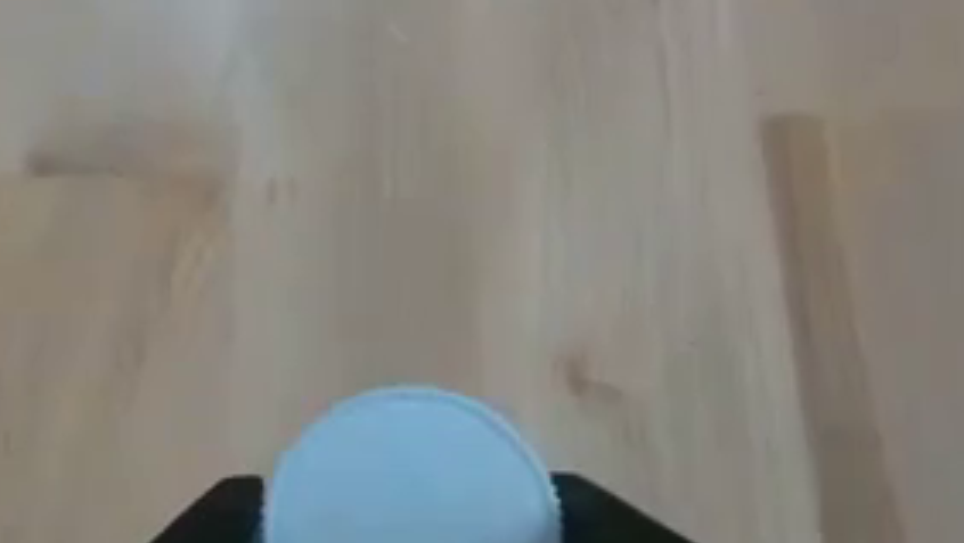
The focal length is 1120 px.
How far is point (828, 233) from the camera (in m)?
0.18
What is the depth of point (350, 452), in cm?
9.6
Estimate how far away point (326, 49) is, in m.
0.19
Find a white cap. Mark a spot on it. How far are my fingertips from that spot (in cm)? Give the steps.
Where the fingertips would meet: at (428, 536), depth ≈ 10.9 cm
White cap: at (408, 531), depth ≈ 9.4 cm
Ahead = object depth − fingertip depth = 9.4 − 10.9 = -1.5 cm
Right of the fingertips ≈ -0.3 cm
Down from the fingertips ≈ -0.3 cm
Distance = √(ahead² + right² + down²) = √((-1.5)² + (-0.3)² + (-0.3)²) = 1.6 cm
